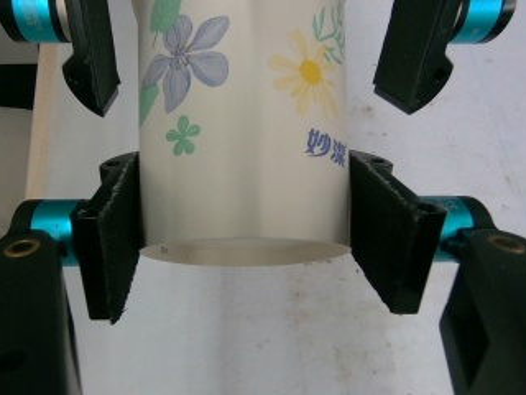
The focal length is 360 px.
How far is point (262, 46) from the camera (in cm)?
7.2
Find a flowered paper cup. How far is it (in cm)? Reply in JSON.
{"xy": [244, 119], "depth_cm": 7.0}
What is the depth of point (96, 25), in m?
0.10
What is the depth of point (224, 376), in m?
0.19
